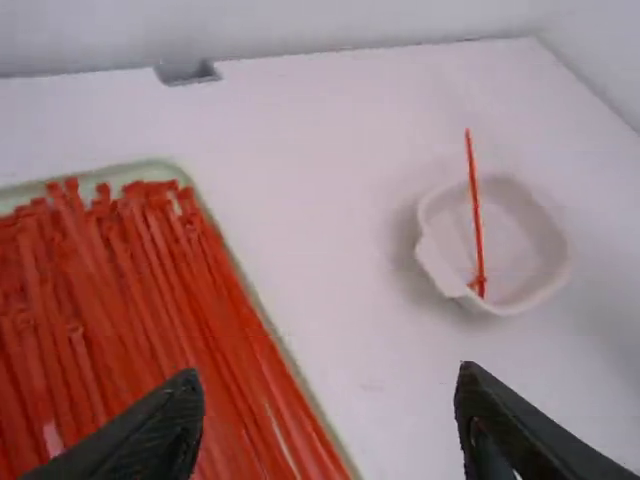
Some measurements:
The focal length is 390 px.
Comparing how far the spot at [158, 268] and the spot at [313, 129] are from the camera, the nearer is the spot at [158, 268].
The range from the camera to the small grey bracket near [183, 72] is 42.2 centimetres.
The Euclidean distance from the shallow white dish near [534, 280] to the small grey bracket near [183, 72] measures 44.5 centimetres.
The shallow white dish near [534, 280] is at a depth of 42.4 centimetres.
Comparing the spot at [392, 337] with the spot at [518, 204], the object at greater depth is the spot at [518, 204].
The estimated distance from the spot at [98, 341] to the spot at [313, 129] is 29.9 centimetres.
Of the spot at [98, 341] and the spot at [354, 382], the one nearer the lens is the spot at [98, 341].
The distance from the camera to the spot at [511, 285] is 41.6 centimetres.
